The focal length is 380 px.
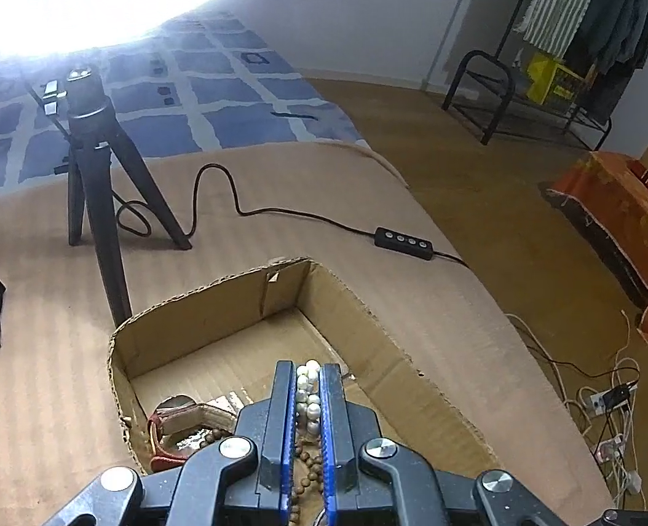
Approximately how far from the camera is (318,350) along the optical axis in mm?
301

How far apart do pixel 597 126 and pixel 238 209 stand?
112.71 inches

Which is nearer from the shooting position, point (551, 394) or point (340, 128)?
point (551, 394)

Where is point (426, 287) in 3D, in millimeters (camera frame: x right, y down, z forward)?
(109, 26, 394)

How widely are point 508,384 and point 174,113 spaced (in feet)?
1.94

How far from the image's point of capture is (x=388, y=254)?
0.41 metres

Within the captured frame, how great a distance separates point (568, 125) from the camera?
94.75 inches

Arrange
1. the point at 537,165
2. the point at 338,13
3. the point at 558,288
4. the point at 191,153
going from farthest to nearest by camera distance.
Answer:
the point at 537,165
the point at 338,13
the point at 558,288
the point at 191,153

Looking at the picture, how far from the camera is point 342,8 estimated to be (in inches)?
54.72

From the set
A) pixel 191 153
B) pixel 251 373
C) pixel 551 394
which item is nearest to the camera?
pixel 251 373

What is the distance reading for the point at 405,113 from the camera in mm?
1596

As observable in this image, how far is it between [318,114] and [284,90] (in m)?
0.12

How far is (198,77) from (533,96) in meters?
1.77

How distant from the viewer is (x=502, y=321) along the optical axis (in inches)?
15.64

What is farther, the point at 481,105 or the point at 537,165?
the point at 481,105

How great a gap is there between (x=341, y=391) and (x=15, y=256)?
0.36 m

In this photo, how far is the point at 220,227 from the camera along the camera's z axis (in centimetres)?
37.9

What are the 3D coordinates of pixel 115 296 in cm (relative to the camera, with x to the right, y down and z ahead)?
(-15.7, 2.4, 25.4)

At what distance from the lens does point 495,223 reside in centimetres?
116.8

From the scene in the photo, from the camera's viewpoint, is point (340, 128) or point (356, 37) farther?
point (356, 37)

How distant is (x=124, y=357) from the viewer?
224mm

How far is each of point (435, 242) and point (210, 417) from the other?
0.34 m

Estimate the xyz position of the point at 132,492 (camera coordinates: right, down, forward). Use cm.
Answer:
(-3.8, 4.6, 5.8)
